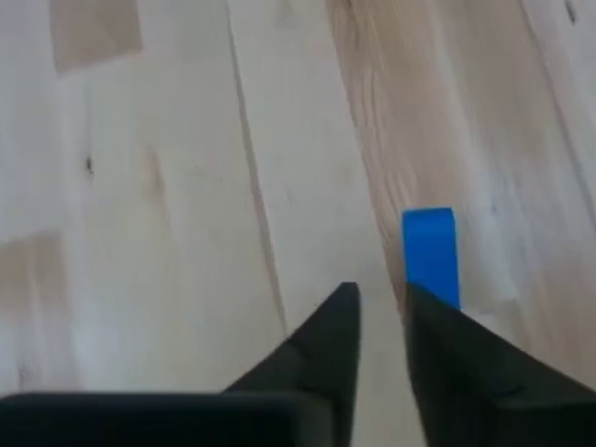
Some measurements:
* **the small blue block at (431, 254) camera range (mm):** 149
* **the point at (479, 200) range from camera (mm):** 167
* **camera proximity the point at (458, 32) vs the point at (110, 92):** point at (458, 32)
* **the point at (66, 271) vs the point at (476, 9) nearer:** point at (476, 9)
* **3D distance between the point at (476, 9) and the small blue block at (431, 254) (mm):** 106
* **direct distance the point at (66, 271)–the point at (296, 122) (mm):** 121
